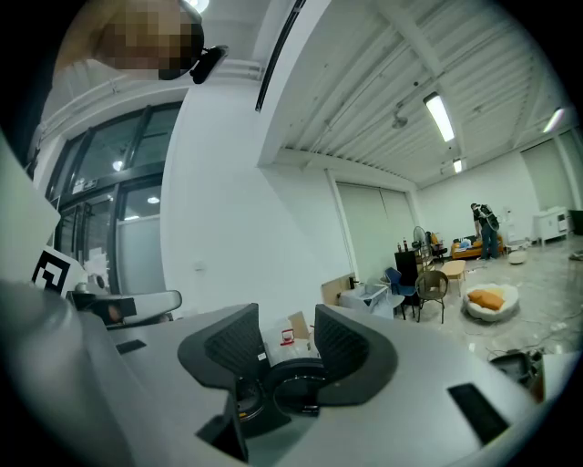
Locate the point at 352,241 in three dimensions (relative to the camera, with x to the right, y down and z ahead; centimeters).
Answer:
(105.5, 7.8, 213.0)

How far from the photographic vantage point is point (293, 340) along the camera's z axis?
90.9 centimetres

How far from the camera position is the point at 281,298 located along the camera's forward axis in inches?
54.04

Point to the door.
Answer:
(296, 388)

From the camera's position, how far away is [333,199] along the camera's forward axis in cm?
194.4

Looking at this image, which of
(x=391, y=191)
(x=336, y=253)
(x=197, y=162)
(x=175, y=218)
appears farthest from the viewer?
(x=391, y=191)

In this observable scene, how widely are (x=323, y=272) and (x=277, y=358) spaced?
1060 millimetres

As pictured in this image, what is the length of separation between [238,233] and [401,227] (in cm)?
378.4

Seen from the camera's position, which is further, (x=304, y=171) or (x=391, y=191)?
(x=391, y=191)

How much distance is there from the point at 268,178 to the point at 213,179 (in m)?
0.63

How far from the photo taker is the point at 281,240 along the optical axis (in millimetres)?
1500

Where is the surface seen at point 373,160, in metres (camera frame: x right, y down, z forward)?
(1.620, -1.453, 2.170)

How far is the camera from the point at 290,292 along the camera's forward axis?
55.97 inches

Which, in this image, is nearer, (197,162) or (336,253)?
(197,162)

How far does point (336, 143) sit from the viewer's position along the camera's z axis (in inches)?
66.22

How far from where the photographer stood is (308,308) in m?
1.46

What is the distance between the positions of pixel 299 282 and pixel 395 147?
105.81 inches

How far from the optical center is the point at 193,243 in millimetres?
1155
